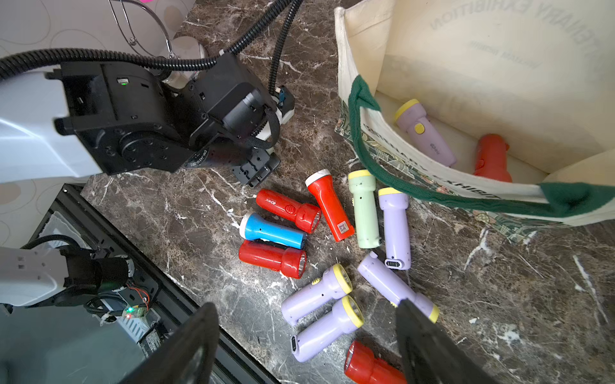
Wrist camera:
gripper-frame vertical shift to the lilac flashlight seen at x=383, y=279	0.171 m down
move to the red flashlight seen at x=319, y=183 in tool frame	0.019 m right, 0.066 m down, 0.273 m forward
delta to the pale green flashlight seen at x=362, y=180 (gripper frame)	0.089 m right, 0.056 m down, 0.261 m forward
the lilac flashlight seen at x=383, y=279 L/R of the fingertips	right
